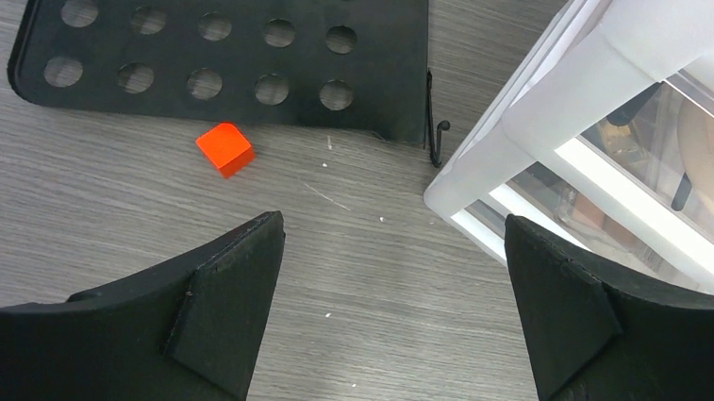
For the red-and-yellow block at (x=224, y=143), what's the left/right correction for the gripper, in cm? Left 10.7 centimeters
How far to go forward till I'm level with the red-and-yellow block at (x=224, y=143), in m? 0.097 meters
